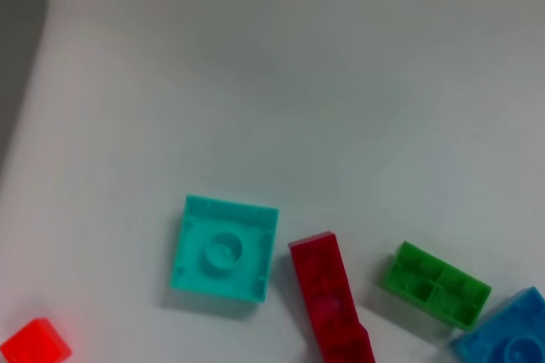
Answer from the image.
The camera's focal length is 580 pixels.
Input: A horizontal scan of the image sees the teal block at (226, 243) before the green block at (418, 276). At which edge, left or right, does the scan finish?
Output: right
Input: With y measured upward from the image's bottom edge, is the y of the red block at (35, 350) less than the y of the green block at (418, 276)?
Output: yes
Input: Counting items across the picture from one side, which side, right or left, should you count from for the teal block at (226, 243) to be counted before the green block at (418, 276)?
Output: left
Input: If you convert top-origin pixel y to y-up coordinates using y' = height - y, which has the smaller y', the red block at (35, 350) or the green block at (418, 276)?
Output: the red block
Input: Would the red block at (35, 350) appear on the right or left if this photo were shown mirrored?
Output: right
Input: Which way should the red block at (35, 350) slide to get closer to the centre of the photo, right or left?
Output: right
